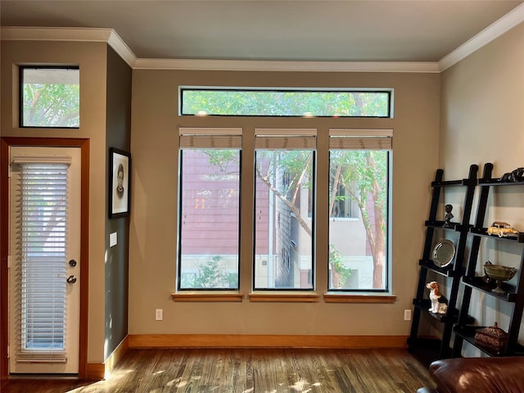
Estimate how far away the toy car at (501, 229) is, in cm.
234.2
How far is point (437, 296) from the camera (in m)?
3.072
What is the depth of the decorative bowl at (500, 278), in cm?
234.6
